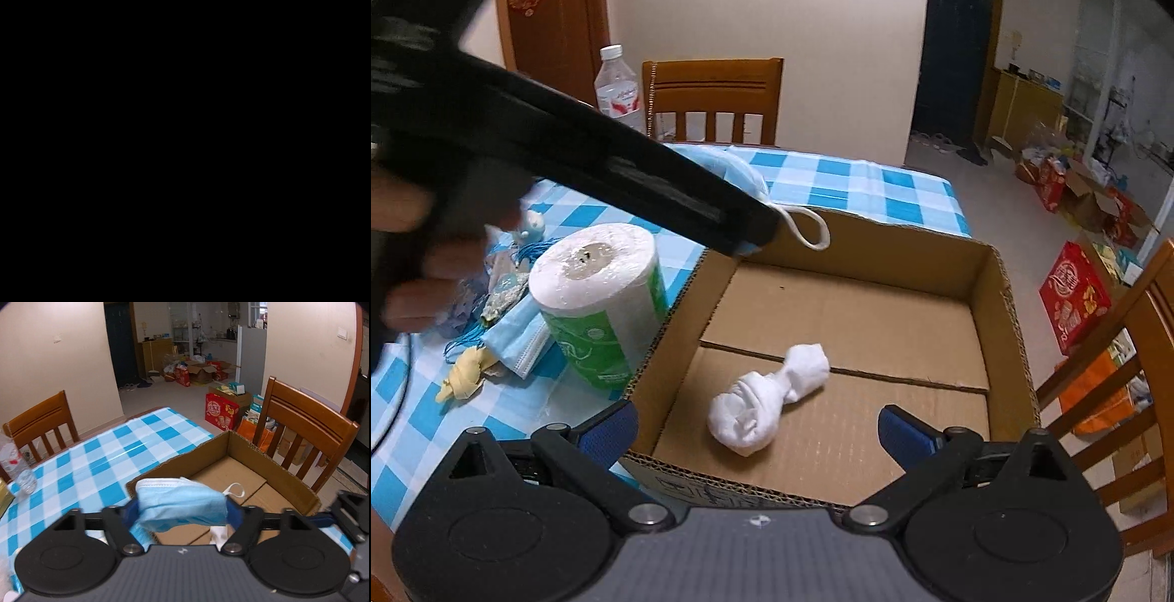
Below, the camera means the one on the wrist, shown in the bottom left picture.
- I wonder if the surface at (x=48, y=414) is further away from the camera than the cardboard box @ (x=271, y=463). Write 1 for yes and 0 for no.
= 1
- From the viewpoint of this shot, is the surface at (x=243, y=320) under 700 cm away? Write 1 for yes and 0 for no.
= 1
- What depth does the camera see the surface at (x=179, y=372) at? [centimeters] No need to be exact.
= 297
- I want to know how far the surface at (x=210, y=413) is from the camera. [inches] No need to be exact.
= 75
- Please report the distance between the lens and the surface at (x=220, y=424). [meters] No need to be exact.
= 1.83
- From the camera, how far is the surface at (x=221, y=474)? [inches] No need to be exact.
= 14
